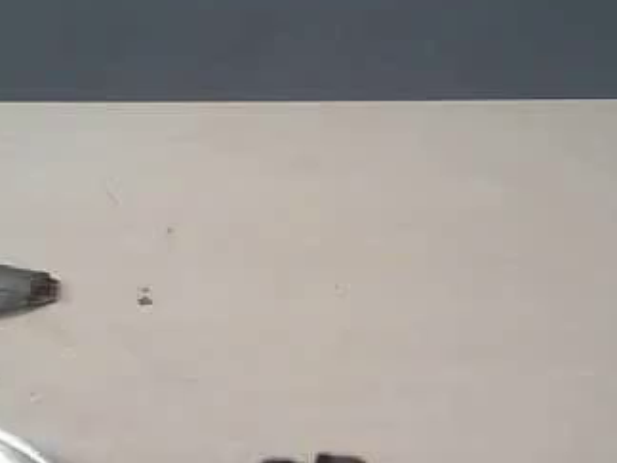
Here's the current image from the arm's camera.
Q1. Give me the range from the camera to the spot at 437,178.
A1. approx. 23.3 in

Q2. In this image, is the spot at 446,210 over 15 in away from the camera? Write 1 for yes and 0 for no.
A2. 1

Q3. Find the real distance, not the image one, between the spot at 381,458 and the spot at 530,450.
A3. approx. 2.5 in

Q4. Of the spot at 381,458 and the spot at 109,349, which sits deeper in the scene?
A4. the spot at 109,349

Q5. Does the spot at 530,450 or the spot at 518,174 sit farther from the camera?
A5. the spot at 518,174

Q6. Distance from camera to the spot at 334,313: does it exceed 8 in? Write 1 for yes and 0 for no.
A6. 1

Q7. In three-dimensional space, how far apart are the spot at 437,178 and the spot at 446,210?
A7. approx. 1.5 in

